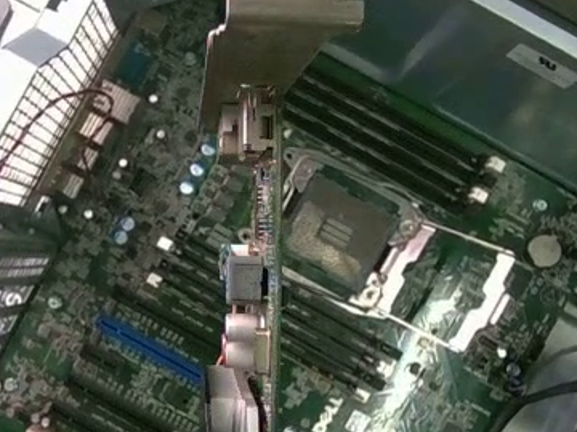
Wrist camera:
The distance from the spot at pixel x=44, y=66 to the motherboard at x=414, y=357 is 26.9 cm.
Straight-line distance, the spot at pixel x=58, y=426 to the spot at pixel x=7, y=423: 3.3 cm.
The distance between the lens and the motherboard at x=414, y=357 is 38.9 cm.
